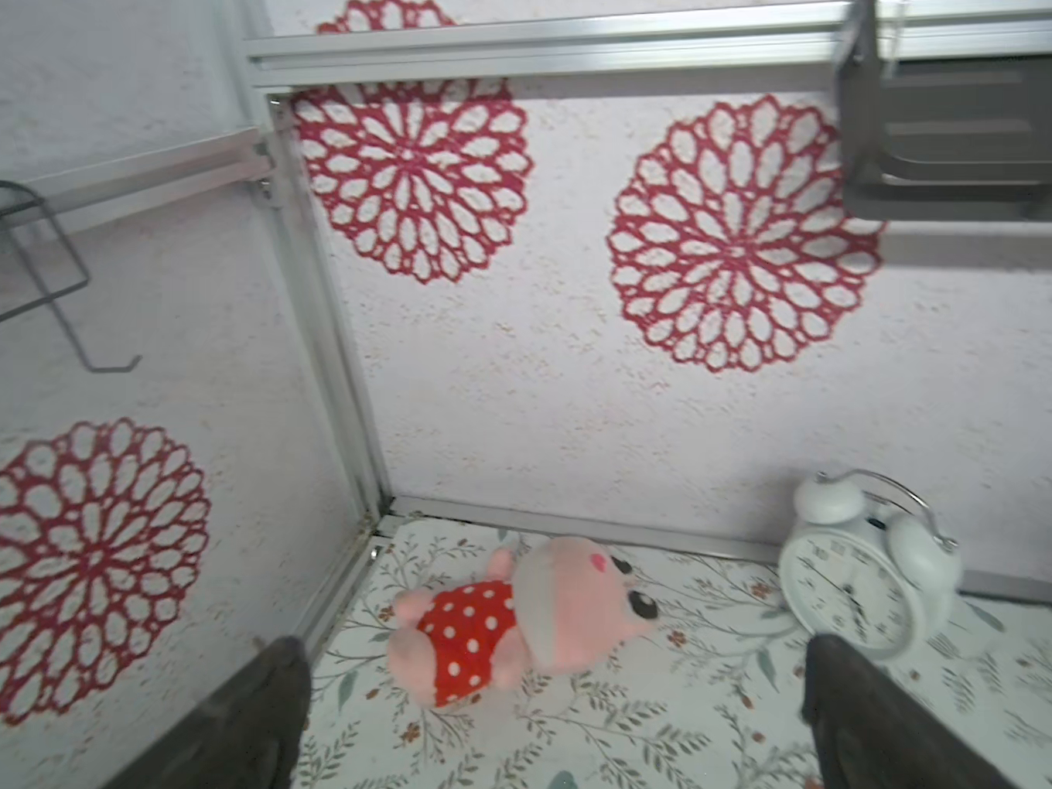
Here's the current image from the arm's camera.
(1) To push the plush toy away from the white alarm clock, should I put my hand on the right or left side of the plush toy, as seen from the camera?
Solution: Right
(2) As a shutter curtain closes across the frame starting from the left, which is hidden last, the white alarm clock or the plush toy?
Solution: The white alarm clock
